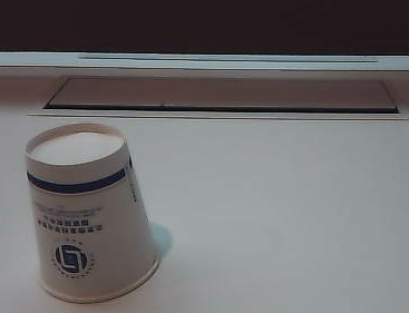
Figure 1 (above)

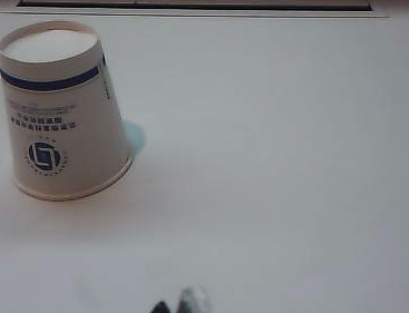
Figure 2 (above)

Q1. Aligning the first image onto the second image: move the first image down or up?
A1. up

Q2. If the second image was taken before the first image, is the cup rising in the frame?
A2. no

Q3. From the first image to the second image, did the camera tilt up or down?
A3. down

